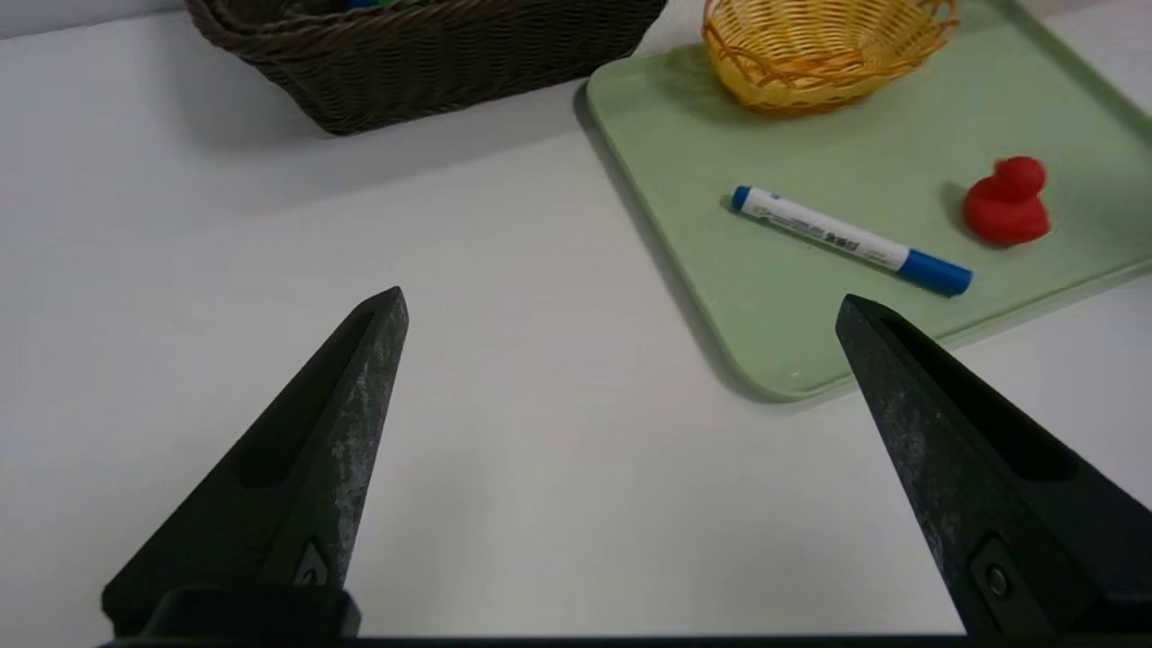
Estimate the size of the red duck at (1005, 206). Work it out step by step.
Physical size ≈ 5.2 cm
Edges: (1002, 159), (1008, 246)
Size in pixels = √((1008 - 1002)² + (246 - 159)²) = 87 px
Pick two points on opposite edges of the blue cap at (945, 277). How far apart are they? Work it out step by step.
Physical size ≈ 3.7 cm
Edges: (905, 262), (968, 286)
Size in pixels = √((968 - 905)² + (286 - 262)²) = 67 px
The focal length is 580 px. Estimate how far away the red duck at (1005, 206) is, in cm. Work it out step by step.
Depth = focal length × physical size / size in pixels = 580 × 5.2 / 87 = 34.7 cm
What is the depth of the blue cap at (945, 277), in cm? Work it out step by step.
Depth = focal length × physical size / size in pixels = 580 × 3.7 / 67 = 32.0 cm
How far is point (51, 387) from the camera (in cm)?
29.0
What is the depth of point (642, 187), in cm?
35.7
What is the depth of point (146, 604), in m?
0.06
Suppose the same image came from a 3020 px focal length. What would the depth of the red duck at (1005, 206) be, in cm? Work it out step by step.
Depth = focal length × physical size / size in pixels = 3020 × 5.2 / 87 = 180.5 cm
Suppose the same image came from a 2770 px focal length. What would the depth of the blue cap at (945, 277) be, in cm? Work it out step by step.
Depth = focal length × physical size / size in pixels = 2770 × 3.7 / 67 = 153.0 cm
